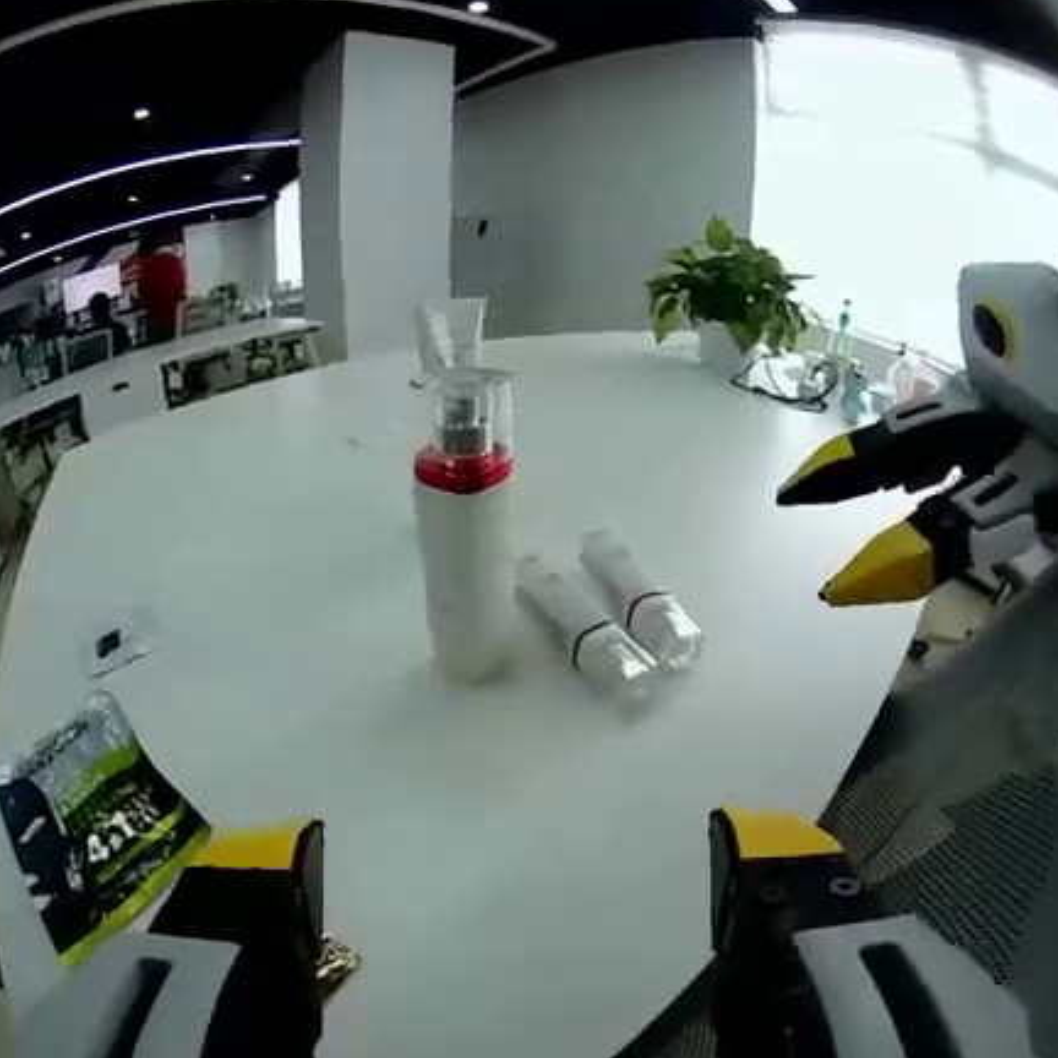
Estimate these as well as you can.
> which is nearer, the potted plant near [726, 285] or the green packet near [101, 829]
The green packet
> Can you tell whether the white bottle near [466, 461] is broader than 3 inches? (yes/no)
No
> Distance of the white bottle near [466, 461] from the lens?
8.6 inches
